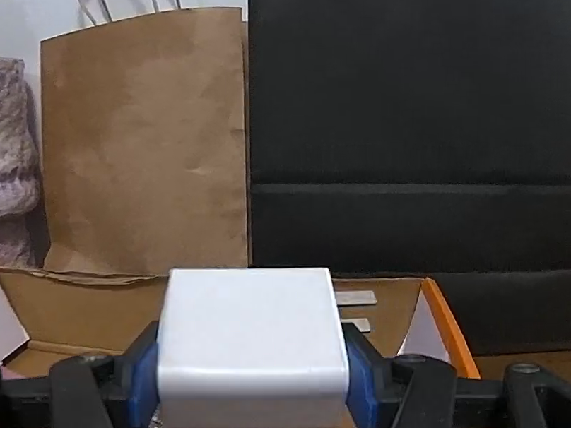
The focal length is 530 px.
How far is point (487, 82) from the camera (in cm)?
32.4
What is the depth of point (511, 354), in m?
0.345
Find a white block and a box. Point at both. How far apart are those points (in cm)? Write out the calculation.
White block: at (249, 345), depth ≈ 12.4 cm
Box: at (65, 312), depth ≈ 37.2 cm
Offset across the image ≈ 14.8 cm
Depth offset = 37.2 − 12.4 = 24.8 cm
Distance = √(offset across the image² + depth offset²) = √(14.8² + 24.8²) = 28.9 cm
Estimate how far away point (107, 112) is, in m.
0.432
